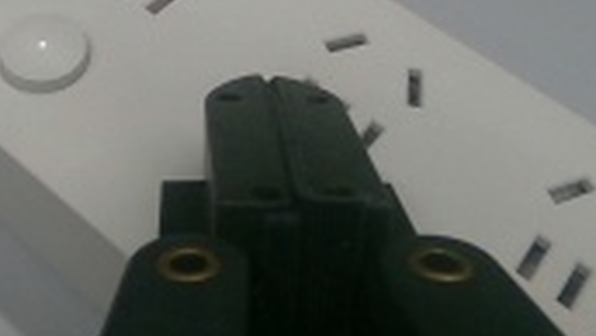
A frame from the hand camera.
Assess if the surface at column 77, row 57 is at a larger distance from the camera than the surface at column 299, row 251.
Yep
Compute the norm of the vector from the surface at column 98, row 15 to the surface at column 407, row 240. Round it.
3 inches
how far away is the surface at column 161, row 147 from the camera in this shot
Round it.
5 inches
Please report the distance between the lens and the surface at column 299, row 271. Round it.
3 inches
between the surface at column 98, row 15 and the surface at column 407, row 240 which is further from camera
The surface at column 98, row 15
